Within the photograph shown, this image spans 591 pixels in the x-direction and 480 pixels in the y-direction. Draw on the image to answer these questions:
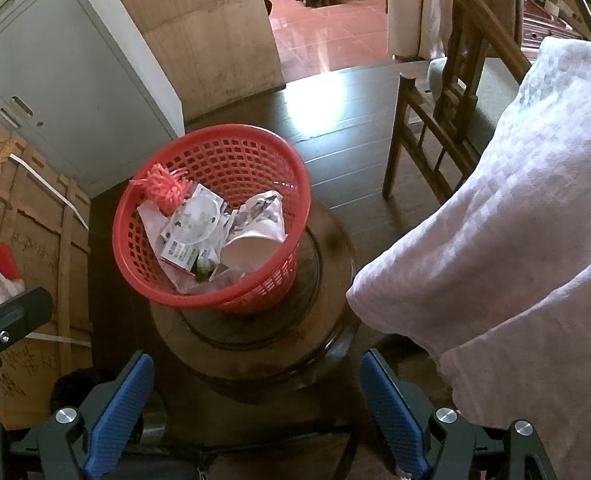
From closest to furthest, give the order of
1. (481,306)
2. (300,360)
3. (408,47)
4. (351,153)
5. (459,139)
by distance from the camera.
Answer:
(481,306) < (300,360) < (459,139) < (351,153) < (408,47)

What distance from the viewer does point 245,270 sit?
316 millimetres

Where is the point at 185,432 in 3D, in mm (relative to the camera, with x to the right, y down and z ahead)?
(-286, 515, 650)

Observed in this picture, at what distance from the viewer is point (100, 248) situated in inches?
37.23

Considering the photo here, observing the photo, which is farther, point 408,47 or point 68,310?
point 408,47

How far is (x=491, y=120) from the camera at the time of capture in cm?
37.3

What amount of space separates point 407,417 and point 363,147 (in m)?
1.072

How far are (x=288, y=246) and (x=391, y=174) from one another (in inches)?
25.94

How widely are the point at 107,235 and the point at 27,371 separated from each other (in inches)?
23.88

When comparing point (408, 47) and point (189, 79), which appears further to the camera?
point (408, 47)

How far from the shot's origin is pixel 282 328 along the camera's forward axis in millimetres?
393

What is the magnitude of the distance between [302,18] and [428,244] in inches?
97.21

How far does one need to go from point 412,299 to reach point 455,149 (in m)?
0.394

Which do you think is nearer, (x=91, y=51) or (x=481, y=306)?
(x=481, y=306)

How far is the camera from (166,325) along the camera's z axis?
409 millimetres

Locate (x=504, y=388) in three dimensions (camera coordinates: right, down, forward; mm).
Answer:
(100, 64, 103)

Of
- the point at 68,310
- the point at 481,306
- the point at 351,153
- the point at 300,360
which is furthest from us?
the point at 351,153

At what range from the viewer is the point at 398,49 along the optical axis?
1411mm

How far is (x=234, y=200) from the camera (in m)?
0.385

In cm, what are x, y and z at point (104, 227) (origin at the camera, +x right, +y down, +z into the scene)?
(-72.3, -6.5, 98.8)

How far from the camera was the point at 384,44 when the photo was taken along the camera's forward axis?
157.7 centimetres

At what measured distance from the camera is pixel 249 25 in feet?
3.463

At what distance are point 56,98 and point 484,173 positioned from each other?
42.07 inches
